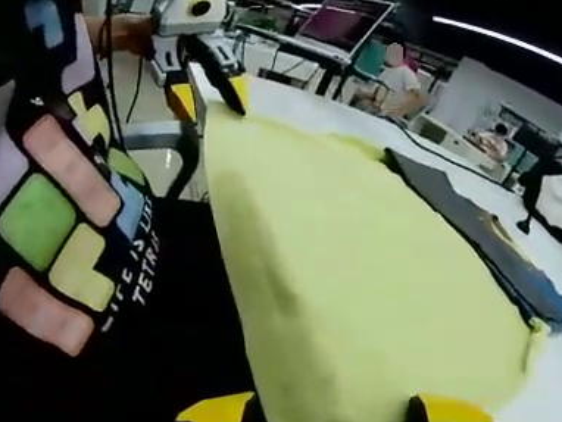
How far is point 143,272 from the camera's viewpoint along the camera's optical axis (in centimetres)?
19.6

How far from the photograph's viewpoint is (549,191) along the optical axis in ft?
2.927

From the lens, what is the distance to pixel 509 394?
4.62 inches

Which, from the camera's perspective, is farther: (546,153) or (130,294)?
(546,153)

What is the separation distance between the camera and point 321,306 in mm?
138

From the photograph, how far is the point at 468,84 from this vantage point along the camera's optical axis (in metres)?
5.226

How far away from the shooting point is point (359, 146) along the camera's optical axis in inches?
16.18

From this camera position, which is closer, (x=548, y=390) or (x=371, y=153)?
(x=548, y=390)

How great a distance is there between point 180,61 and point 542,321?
0.447 meters

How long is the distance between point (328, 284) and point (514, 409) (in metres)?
0.132

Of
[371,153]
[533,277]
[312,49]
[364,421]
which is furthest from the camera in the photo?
[312,49]

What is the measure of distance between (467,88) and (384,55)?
15.848ft

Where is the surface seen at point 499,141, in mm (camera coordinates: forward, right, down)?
(3618, 3066, -1139)

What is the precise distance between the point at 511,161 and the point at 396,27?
252.7 centimetres

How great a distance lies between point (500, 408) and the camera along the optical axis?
10.8 cm

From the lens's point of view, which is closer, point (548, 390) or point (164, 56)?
point (548, 390)

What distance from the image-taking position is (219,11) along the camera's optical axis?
305 millimetres

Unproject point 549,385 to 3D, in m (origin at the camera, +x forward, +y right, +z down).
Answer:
(0.132, 0.189, 0.120)

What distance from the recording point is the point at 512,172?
121.82 inches

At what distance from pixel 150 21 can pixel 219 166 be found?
253 millimetres

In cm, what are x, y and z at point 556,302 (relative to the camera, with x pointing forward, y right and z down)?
(24.4, 31.9, 9.6)

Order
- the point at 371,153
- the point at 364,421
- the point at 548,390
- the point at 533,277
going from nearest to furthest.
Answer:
1. the point at 364,421
2. the point at 548,390
3. the point at 533,277
4. the point at 371,153

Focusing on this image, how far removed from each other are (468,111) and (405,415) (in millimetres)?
6716
